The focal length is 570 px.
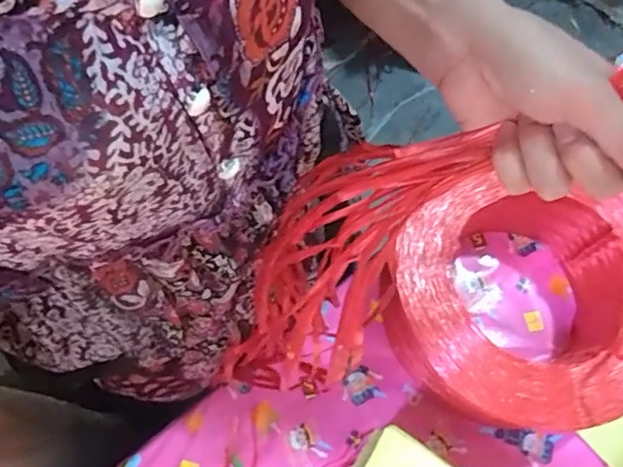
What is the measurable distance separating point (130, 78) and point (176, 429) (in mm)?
443

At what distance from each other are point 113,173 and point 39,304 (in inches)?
6.37

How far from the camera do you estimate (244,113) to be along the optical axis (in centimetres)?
27.1

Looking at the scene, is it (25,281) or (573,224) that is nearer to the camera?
(25,281)

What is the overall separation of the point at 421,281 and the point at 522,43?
0.907 ft

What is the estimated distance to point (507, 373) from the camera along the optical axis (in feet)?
1.543

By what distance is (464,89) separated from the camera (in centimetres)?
28.7

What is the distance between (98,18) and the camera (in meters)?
0.199

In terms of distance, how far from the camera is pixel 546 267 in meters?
0.626

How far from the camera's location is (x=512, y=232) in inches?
24.87

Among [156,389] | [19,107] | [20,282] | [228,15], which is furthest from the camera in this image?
[156,389]

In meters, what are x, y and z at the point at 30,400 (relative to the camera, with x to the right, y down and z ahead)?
(-0.311, 0.186, 0.642)

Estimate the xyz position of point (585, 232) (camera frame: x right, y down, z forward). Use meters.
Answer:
(0.271, -0.001, 0.546)

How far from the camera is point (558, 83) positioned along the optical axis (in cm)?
25.3

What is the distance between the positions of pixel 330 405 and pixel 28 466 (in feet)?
0.957

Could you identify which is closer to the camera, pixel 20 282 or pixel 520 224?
pixel 20 282

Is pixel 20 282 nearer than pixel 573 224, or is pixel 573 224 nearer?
pixel 20 282

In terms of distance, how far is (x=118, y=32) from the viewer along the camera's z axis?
0.675 feet

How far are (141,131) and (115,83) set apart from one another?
2.2cm

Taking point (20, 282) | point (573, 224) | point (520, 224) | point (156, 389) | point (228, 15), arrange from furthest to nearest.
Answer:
point (520, 224) > point (573, 224) > point (156, 389) > point (20, 282) > point (228, 15)

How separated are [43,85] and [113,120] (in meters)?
0.026

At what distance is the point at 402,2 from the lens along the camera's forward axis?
0.305 m

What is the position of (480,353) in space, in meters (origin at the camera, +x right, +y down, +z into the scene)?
(0.146, 0.103, 0.478)
